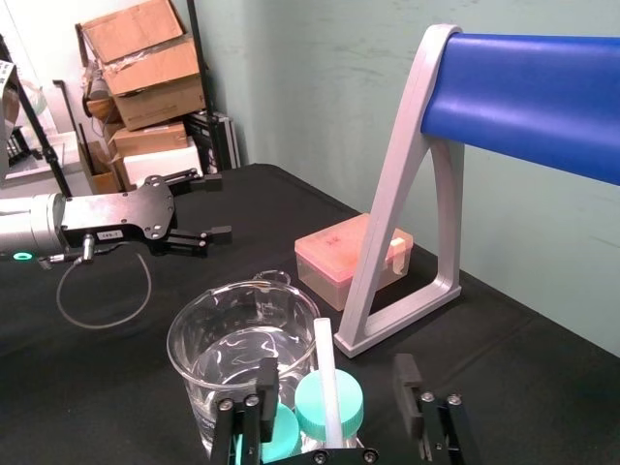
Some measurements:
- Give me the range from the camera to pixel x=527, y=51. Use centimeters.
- 22.2 centimeters
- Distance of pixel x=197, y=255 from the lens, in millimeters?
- 362 millimeters
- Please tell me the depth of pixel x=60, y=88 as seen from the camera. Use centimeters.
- 211.3 centimeters
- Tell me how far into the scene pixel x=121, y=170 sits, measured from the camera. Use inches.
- 67.5 inches
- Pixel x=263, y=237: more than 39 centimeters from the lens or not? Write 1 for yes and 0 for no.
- 1
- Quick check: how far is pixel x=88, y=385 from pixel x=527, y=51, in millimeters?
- 433 millimeters
